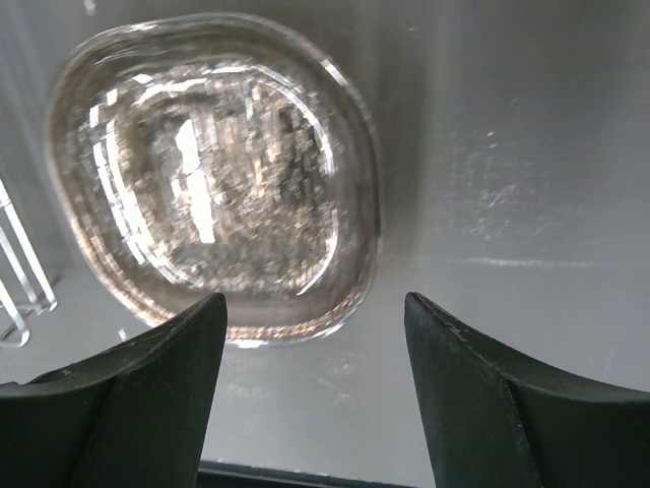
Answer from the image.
<question>How much is the distance from the point at (442, 157) to the point at (138, 185)?
a: 0.143 m b: 0.447 m c: 0.081 m d: 0.253 m</question>
<answer>a</answer>
<question>Which is the far one, the point at (442, 157) or the point at (514, 461)?
a: the point at (514, 461) b: the point at (442, 157)</question>
<answer>b</answer>
<question>Which has the lower depth value, the point at (459, 70) or the point at (184, 455)?
a: the point at (184, 455) b: the point at (459, 70)</question>
<answer>a</answer>
<question>Which one is farther, camera-wise: the point at (99, 454) or the point at (138, 185)?
a: the point at (138, 185) b: the point at (99, 454)</question>
<answer>a</answer>
